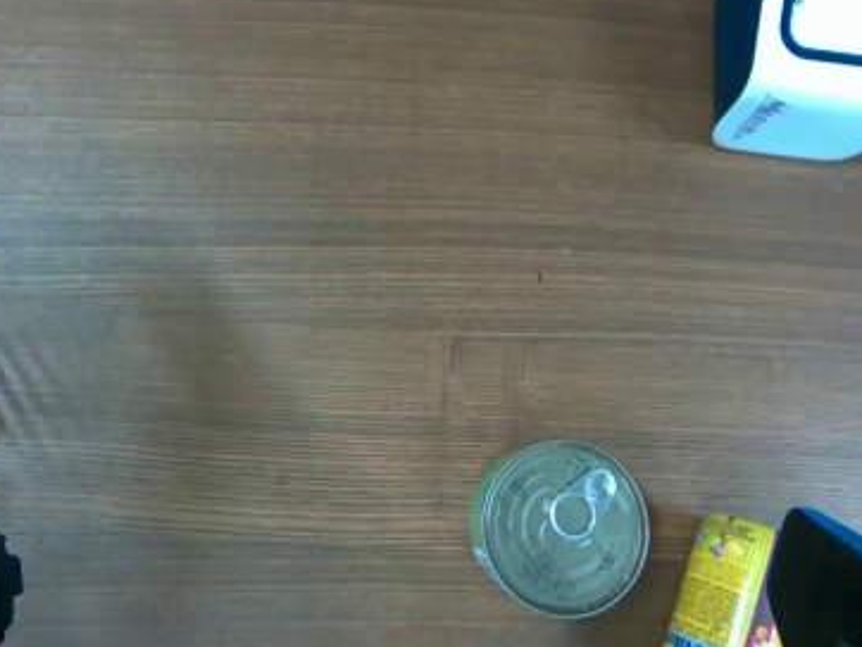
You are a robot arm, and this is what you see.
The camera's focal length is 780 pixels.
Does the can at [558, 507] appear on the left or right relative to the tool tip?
Right
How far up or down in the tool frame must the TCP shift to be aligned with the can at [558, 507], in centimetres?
Down 16.8 centimetres
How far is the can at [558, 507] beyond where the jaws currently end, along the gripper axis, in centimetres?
19.1 centimetres
